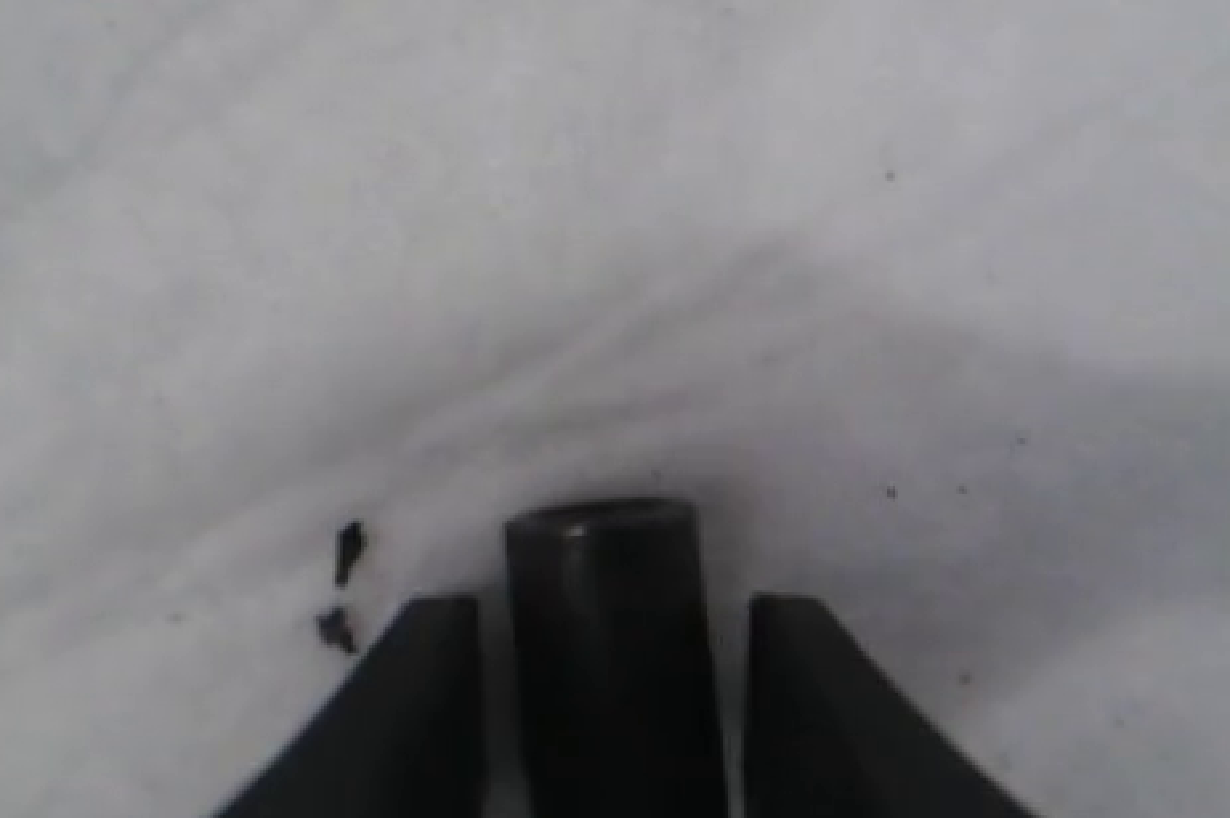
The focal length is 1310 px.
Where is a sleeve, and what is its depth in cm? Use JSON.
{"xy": [620, 744], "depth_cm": 10.8}
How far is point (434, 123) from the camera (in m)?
0.119
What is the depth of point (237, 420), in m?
0.115
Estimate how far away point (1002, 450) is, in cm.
13.1
